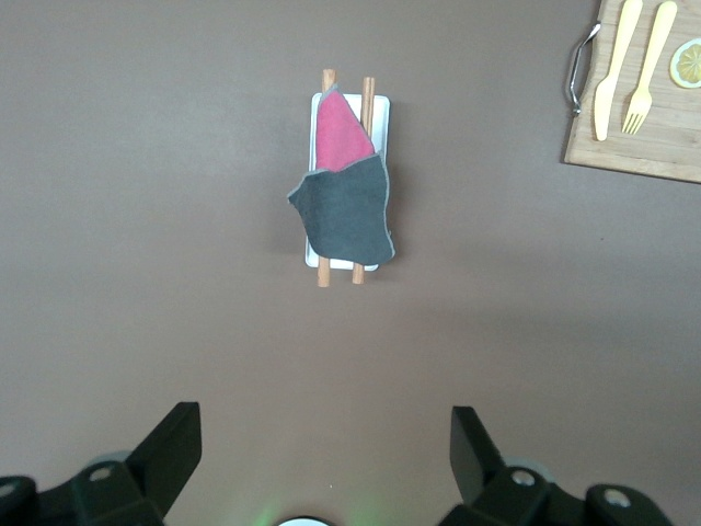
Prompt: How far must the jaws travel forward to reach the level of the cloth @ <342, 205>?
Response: 332 millimetres

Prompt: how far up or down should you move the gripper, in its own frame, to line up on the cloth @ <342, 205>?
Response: up by 105 millimetres

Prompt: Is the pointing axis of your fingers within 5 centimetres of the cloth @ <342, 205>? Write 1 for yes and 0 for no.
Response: 0

